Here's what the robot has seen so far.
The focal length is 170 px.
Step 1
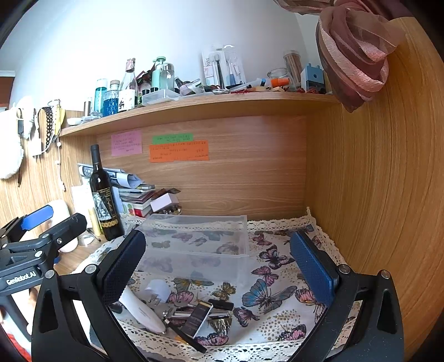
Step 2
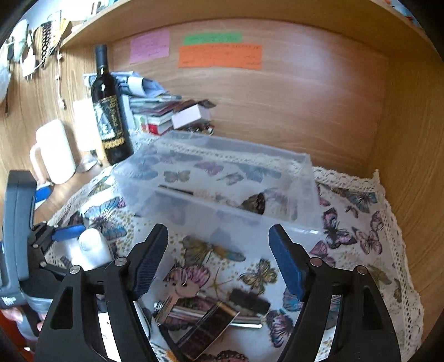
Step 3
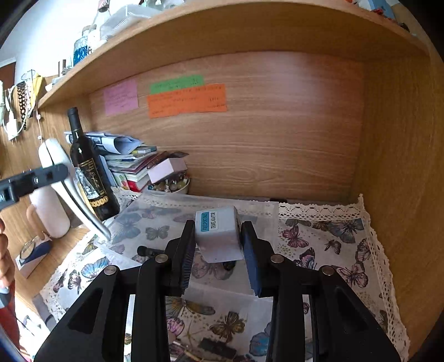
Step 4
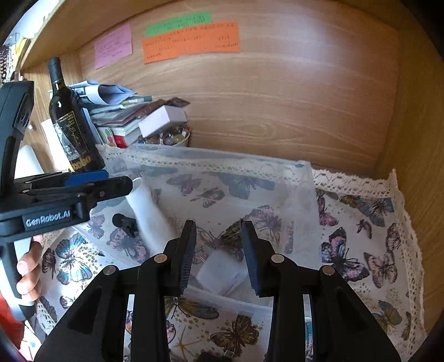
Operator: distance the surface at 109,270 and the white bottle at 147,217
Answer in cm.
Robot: ~12.9 centimetres.
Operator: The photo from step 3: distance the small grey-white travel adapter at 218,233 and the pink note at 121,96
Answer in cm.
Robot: ~48.0 centimetres.
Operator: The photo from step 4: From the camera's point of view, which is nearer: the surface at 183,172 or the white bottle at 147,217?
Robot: The white bottle at 147,217.
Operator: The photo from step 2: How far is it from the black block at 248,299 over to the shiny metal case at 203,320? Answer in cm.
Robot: ~5.6 centimetres.
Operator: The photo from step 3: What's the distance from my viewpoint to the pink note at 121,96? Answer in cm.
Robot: ~38.4 centimetres.
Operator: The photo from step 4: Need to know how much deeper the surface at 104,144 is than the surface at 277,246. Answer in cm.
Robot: ~11.0 centimetres.
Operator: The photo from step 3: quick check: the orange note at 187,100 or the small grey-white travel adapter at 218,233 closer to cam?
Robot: The small grey-white travel adapter.
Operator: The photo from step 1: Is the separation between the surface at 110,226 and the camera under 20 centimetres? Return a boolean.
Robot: False
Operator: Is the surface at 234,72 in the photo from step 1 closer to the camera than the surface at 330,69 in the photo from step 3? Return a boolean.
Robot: False
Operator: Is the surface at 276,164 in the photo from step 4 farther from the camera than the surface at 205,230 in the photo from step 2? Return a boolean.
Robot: True
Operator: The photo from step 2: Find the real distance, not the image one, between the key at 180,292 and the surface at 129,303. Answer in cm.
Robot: ~11.9 centimetres.
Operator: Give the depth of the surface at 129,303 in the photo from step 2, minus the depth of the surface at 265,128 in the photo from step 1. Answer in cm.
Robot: -44.1 centimetres.
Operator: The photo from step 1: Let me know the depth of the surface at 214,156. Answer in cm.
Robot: ~53.3 centimetres.
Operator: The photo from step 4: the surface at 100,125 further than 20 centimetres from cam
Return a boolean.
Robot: True
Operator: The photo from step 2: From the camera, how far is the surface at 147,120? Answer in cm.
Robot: ~34.9 centimetres.
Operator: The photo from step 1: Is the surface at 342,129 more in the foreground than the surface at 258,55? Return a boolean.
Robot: True
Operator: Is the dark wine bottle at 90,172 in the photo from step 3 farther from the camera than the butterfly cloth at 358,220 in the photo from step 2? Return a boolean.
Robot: True
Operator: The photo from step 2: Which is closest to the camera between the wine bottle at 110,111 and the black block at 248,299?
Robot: The black block.
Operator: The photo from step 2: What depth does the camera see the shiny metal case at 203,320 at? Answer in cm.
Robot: ~11.3 centimetres.
